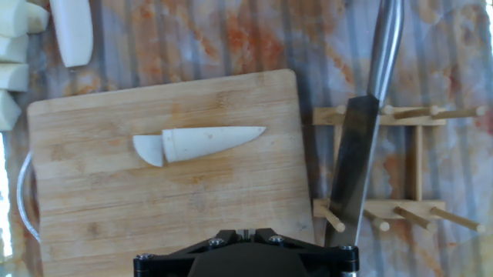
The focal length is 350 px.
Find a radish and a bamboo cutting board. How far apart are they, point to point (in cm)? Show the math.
Radish: pixel (12, 45), depth ≈ 42.6 cm
Bamboo cutting board: pixel (125, 208), depth ≈ 42.9 cm
Gap across the image ≈ 24.4 cm
Depth gap = 42.9 − 42.6 = 0.3 cm
Total distance = √(gap across the image² + depth gap²) = √(24.4² + 0.3²) = 24.4 cm
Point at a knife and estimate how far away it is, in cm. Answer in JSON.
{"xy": [360, 125], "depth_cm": 37.4}
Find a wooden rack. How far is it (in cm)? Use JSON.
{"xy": [326, 115], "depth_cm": 42.2}
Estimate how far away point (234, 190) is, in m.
0.424
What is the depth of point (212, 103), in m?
0.427
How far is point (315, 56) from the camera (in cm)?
44.1
